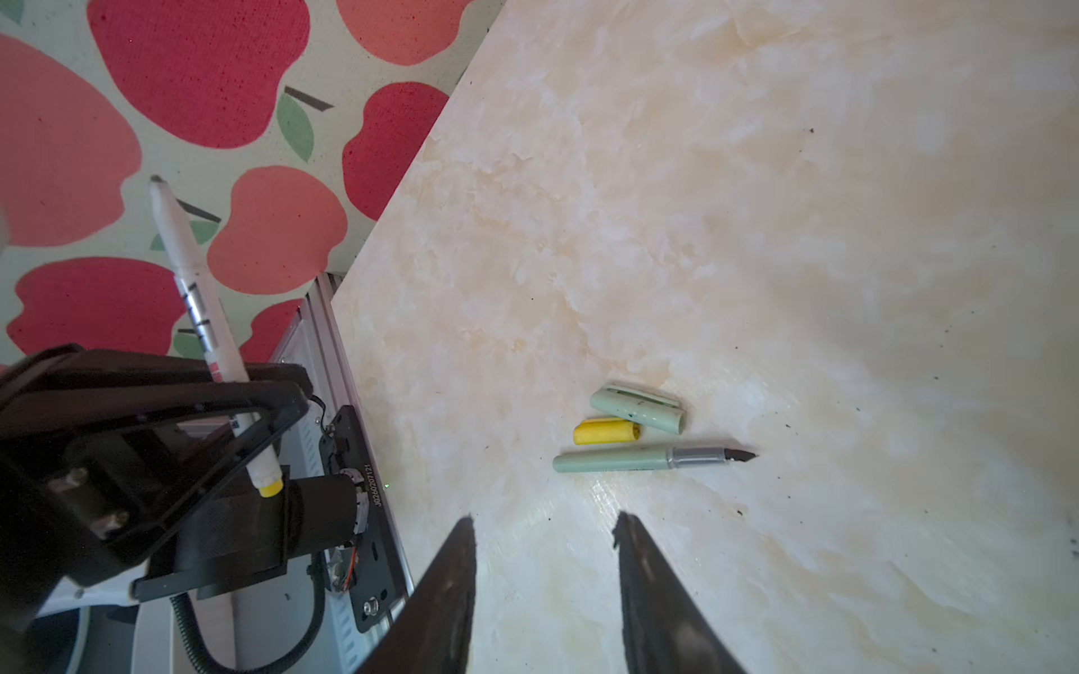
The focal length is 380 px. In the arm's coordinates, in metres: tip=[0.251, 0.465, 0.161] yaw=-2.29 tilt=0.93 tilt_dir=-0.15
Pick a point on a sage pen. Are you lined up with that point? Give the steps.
Sage pen: pixel (661, 457)
Spot straight below the gripper: (694, 479)
Error right in the image ≈ -0.013 m
Error up in the image ≈ 0.011 m
Image right, in the arm's axes = (cos(yaw), sin(yaw)) = (cos(-2.29), sin(-2.29)) = (-0.659, -0.752)
Image up, in the arm's axes = (-sin(yaw), cos(yaw)) = (0.752, -0.659)
Move = error right × image right + error up × image up = -0.013 × (-0.659, -0.752) + 0.011 × (0.752, -0.659) = (0.017, 0.003) m
New position = tip + move = (0.251, 0.465) + (0.017, 0.003) = (0.268, 0.468) m
Distance to move = √(0.017² + 0.003²) = 0.017 m
Lined up (within 0.02 m)? 0.017 < 0.02, so yes
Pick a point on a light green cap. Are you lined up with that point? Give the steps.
Light green cap: pixel (653, 410)
Spot straight below the gripper: (694, 479)
Error right in the image ≈ -0.016 m
Error up in the image ≈ 0.035 m
Image right, in the arm's axes = (cos(yaw), sin(yaw)) = (cos(-2.29), sin(-2.29)) = (-0.659, -0.752)
Image up, in the arm's axes = (-sin(yaw), cos(yaw)) = (0.752, -0.659)
Move = error right × image right + error up × image up = -0.016 × (-0.659, -0.752) + 0.035 × (0.752, -0.659) = (0.037, -0.011) m
New position = tip + move = (0.251, 0.465) + (0.037, -0.011) = (0.288, 0.454) m
Distance to move = √(0.037² + (-0.011)²) = 0.039 m
Lined up (within 0.02 m)? 0.039 ≥ 0.02, so no
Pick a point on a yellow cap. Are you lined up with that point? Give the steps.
Yellow cap: pixel (597, 431)
Spot straight below the gripper: (694, 479)
Error right in the image ≈ -0.054 m
Error up in the image ≈ 0.025 m
Image right, in the arm's axes = (cos(yaw), sin(yaw)) = (cos(-2.29), sin(-2.29)) = (-0.659, -0.752)
Image up, in the arm's axes = (-sin(yaw), cos(yaw)) = (0.752, -0.659)
Move = error right × image right + error up × image up = -0.054 × (-0.659, -0.752) + 0.025 × (0.752, -0.659) = (0.054, 0.024) m
New position = tip + move = (0.251, 0.465) + (0.054, 0.024) = (0.305, 0.489) m
Distance to move = √(0.054² + 0.024²) = 0.059 m
Lined up (within 0.02 m)? 0.059 ≥ 0.02, so no
